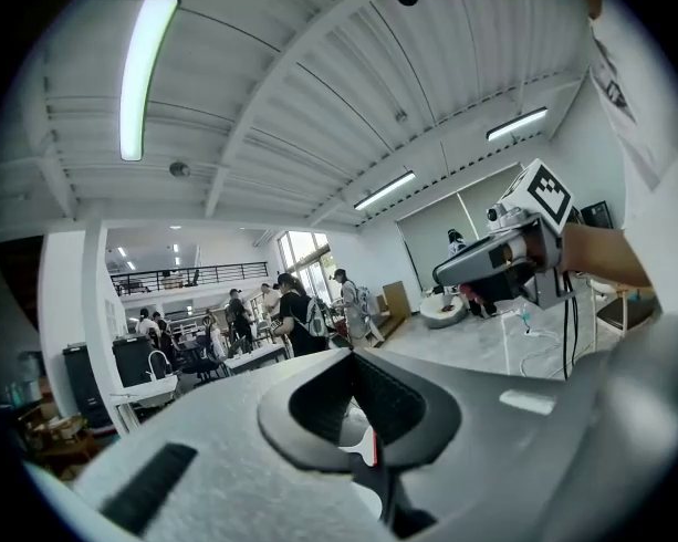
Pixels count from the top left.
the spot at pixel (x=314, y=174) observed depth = 7 ft.
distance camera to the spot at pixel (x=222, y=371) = 7 ft.
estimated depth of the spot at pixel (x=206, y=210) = 6 ft.
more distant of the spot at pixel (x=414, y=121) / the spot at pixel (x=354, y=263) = The spot at pixel (x=354, y=263).
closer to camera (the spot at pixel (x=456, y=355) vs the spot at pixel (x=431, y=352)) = The spot at pixel (x=456, y=355).
